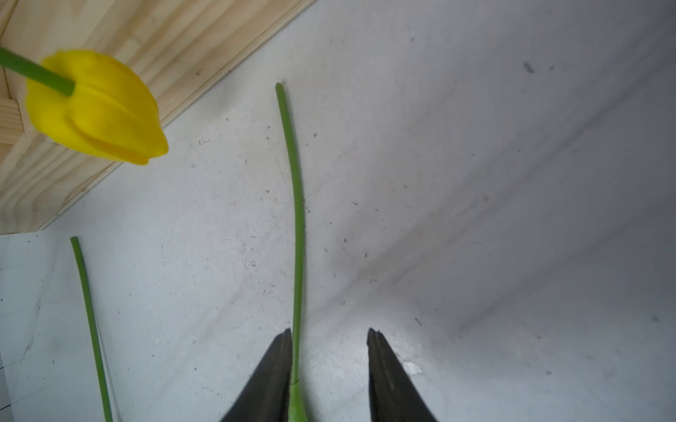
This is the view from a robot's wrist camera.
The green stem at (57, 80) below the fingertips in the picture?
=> No.
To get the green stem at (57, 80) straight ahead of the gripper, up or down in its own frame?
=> Go up.
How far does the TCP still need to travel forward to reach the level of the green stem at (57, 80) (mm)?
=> 44 millimetres in the pointing direction.
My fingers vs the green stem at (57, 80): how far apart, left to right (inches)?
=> About 4.4 inches left, I think.
